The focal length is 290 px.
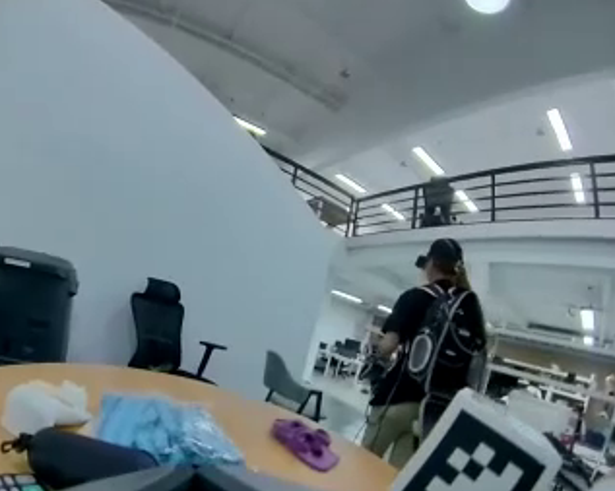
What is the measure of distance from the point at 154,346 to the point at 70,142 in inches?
64.51

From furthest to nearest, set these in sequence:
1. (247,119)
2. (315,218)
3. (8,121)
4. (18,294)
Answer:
(247,119) → (315,218) → (8,121) → (18,294)

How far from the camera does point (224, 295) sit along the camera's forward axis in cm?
248.0

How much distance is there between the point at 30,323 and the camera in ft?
3.12

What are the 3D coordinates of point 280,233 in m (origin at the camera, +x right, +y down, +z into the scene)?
(-0.265, -0.120, 3.009)

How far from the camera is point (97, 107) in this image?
1837mm

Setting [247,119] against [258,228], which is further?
[247,119]

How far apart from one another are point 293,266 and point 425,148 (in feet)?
12.31

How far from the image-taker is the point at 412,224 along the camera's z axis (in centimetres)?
472.4

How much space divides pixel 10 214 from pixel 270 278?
7.516 feet

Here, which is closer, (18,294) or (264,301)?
(18,294)

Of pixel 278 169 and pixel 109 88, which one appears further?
pixel 278 169

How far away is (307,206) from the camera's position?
332.7 centimetres

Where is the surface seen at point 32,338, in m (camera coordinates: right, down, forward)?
(-1.315, 0.399, 0.945)

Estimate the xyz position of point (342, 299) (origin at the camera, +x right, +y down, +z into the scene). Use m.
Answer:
(0.752, 1.110, 6.313)

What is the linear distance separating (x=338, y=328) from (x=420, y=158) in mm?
3584

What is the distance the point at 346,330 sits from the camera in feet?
20.38

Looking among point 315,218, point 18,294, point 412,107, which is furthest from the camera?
point 412,107

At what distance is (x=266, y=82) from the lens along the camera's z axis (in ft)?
15.92

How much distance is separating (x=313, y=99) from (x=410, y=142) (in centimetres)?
175.6

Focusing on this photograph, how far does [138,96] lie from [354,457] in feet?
8.85

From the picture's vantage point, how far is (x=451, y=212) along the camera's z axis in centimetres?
440.3

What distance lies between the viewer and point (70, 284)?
1.20 metres
